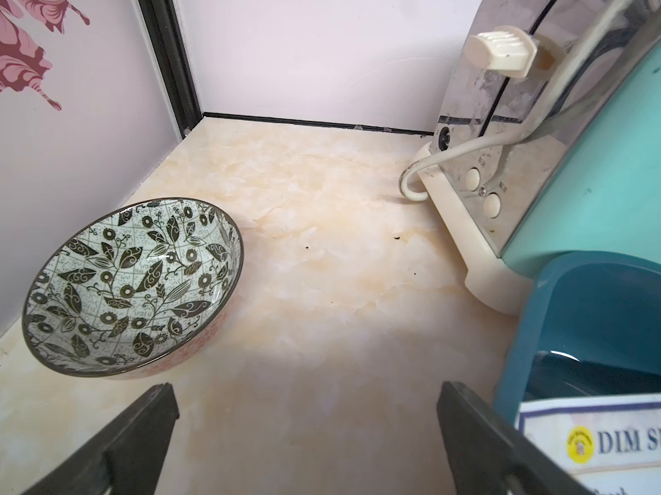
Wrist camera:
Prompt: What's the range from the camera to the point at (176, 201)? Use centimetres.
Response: 19.6

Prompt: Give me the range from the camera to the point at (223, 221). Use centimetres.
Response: 18.7

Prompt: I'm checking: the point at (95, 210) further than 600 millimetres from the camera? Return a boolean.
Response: false

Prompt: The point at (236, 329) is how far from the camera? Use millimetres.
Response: 198

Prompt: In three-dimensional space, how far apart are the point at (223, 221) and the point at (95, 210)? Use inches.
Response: 9.6

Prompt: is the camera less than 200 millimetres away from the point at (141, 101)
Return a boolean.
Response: false

